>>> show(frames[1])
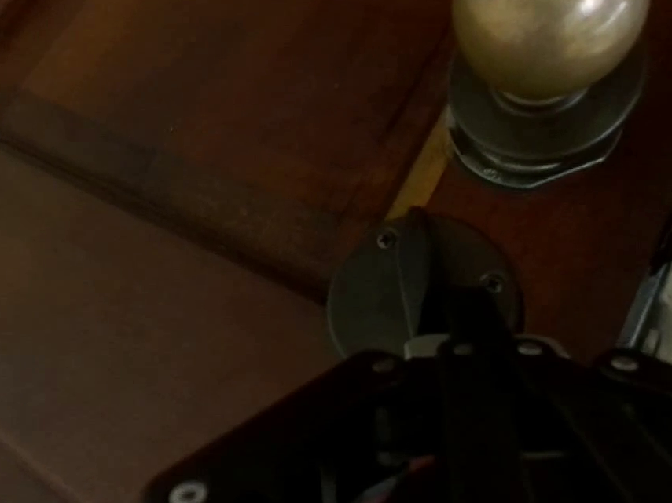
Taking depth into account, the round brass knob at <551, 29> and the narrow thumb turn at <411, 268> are 8 cm apart.
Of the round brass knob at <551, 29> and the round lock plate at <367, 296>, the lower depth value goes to the round brass knob.
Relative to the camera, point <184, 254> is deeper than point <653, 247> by 5 cm.
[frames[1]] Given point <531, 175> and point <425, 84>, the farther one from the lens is point <425, 84>.
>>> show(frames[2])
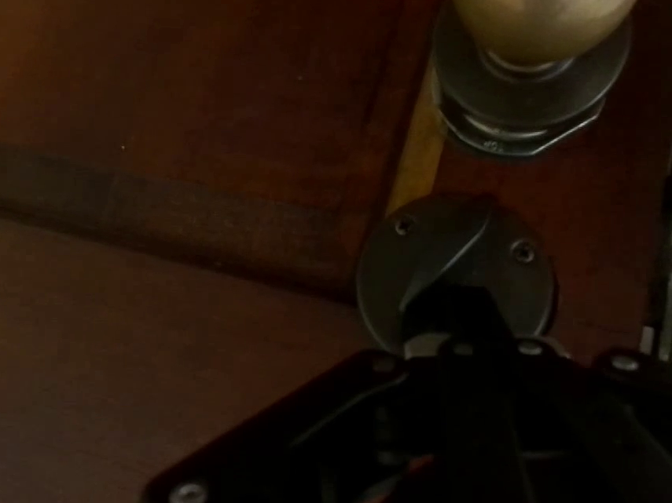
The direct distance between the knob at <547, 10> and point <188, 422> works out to 16 cm.
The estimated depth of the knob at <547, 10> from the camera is 15 cm.
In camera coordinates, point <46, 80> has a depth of 28 cm.
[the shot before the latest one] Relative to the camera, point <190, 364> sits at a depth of 21 cm.
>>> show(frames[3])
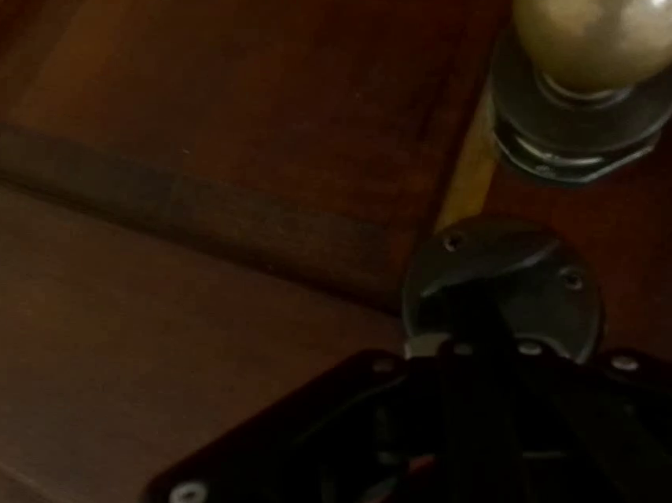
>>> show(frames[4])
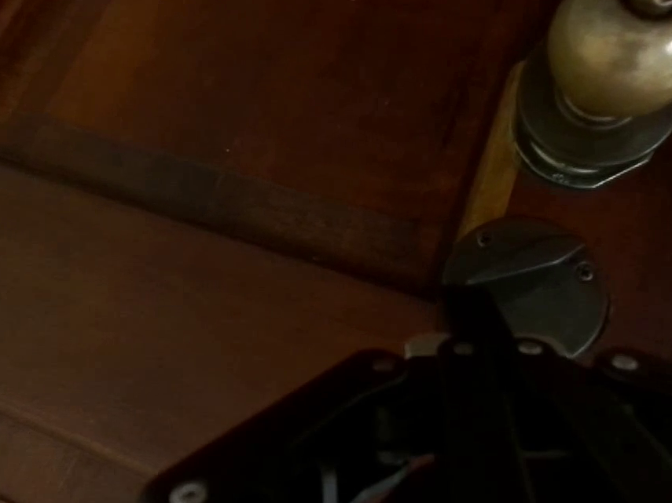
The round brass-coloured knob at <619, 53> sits 18 cm from the camera.
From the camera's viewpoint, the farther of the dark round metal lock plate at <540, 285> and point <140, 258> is point <140, 258>.
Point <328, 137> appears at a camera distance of 28 cm.
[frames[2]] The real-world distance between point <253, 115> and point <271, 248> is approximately 6 cm.
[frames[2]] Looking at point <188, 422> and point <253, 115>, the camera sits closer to point <188, 422>.
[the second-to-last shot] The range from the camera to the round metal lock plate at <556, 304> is 18 cm.
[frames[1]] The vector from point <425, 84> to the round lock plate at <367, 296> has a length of 11 cm.
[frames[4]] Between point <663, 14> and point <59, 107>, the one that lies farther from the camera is point <59, 107>.
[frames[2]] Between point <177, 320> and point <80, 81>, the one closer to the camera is point <177, 320>.
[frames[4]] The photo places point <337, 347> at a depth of 23 cm.
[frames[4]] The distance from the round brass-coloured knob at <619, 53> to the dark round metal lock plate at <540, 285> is 8 cm.
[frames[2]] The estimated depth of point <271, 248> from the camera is 22 cm.
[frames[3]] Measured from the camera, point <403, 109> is 25 cm away.
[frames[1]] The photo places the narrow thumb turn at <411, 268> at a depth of 18 cm.
